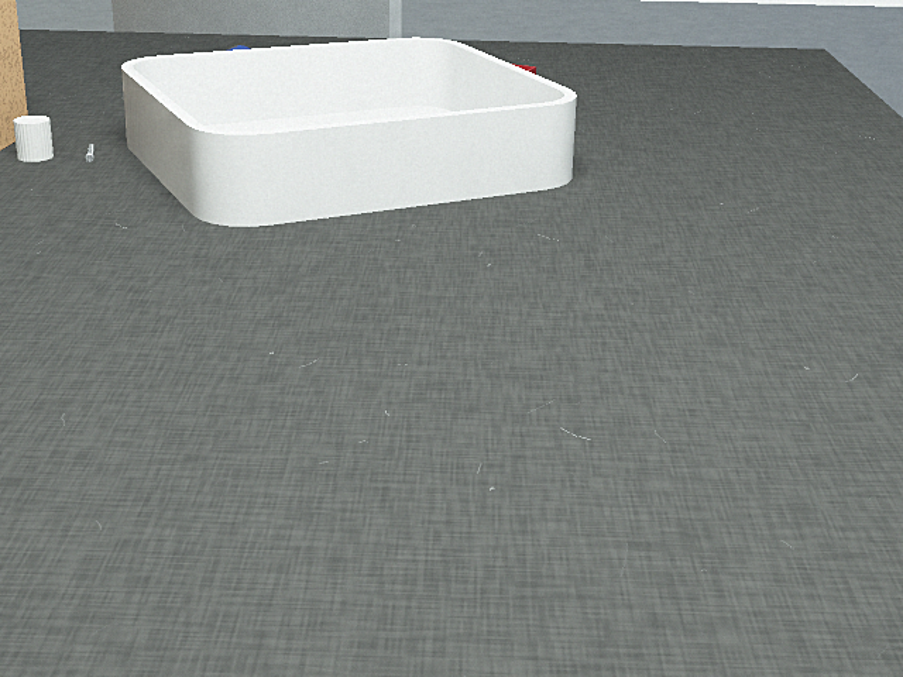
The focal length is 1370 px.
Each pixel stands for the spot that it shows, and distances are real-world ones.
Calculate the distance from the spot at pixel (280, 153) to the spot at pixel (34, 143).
Approximately 18.0 centimetres
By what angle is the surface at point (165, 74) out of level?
Approximately 90°
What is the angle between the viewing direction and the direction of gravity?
Approximately 67°
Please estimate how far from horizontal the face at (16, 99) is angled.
Approximately 90°
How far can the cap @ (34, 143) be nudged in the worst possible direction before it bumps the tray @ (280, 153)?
Approximately 4.3 centimetres
